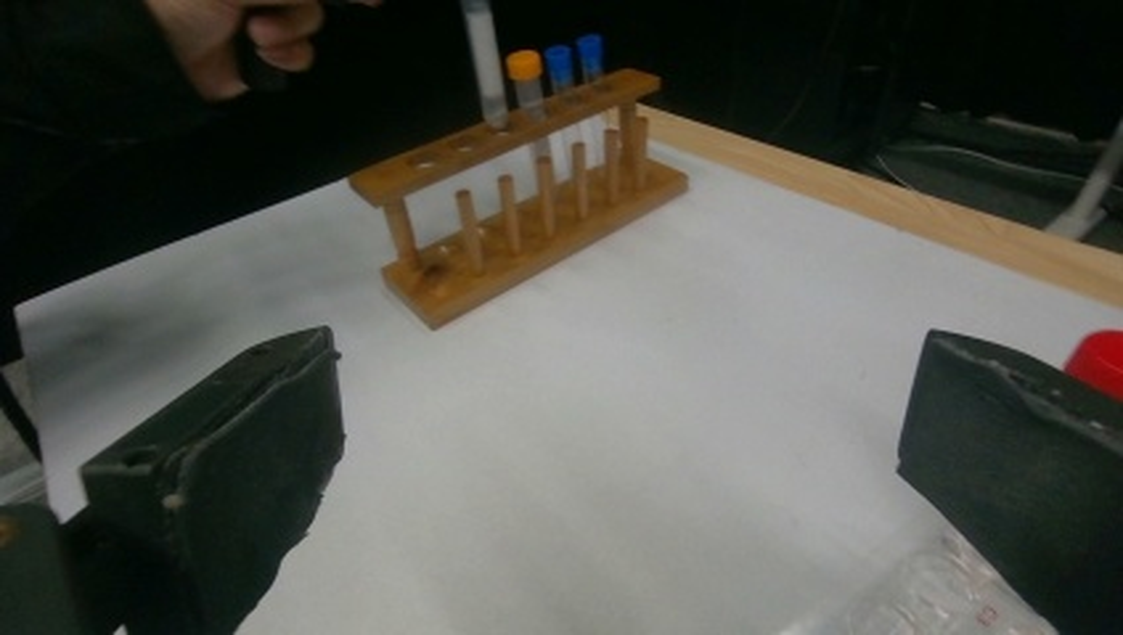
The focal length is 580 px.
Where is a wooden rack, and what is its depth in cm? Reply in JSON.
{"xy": [446, 276], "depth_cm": 37.9}
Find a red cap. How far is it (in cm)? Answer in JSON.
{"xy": [1092, 363], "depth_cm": 14.1}
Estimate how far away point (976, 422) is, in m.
0.074
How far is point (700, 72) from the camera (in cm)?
155.1
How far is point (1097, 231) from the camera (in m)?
1.387
